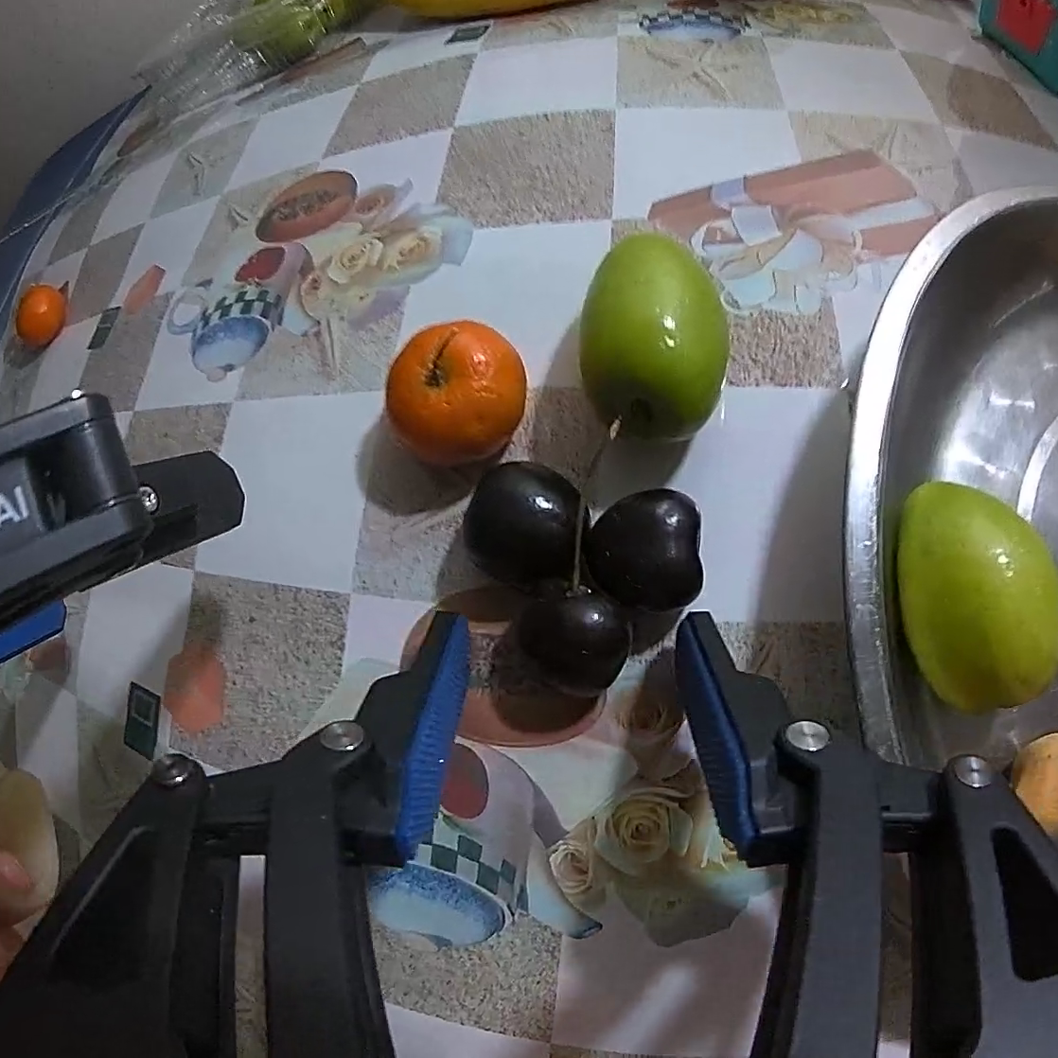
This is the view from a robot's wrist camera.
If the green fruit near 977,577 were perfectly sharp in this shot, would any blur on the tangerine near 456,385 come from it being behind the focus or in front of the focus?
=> behind the focus
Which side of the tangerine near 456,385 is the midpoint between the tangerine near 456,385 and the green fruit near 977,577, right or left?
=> right
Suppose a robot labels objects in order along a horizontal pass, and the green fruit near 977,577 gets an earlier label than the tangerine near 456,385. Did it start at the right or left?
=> right
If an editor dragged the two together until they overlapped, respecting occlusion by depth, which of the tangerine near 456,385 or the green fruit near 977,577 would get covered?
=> the tangerine
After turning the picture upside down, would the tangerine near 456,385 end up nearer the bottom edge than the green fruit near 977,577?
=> yes
